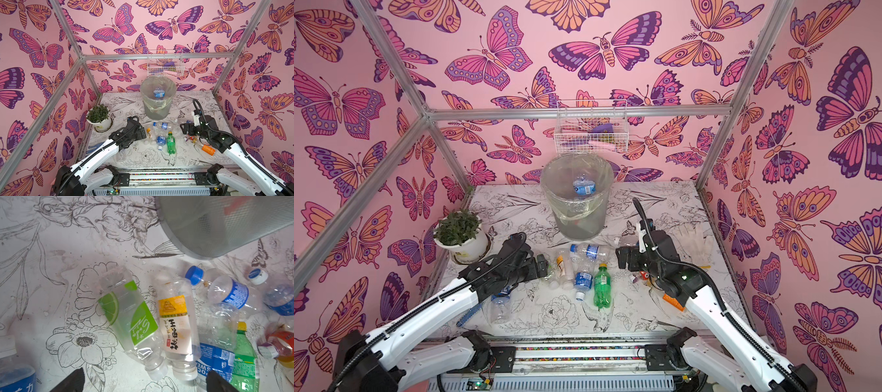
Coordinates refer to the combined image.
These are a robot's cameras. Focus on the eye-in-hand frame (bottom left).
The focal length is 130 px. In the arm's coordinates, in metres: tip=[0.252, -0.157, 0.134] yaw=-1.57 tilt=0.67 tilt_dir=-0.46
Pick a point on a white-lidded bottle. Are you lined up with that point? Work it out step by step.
White-lidded bottle: pixel (1, 390)
Spot straight below the gripper: (121, 347)
Error right in the picture ≈ -0.120 m
Error up in the picture ≈ -0.021 m
Picture right, in the arm's axes = (cos(yaw), sin(yaw)) = (cos(-1.57), sin(-1.57)) = (0.001, -1.000)
Picture up, in the arm's axes = (-sin(yaw), cos(yaw)) = (1.000, 0.001)
Move = error right · picture right + error up · picture up = -0.120 · (0.001, -1.000) + (-0.021) · (1.000, 0.001) = (-0.021, 0.120) m
New position = tip + move = (0.252, -0.157) + (-0.021, 0.120) = (0.231, -0.037) m
Distance to move = √((-0.021)² + 0.120²) = 0.122 m
Lined up (within 0.02 m)? 0.122 ≥ 0.02, so no
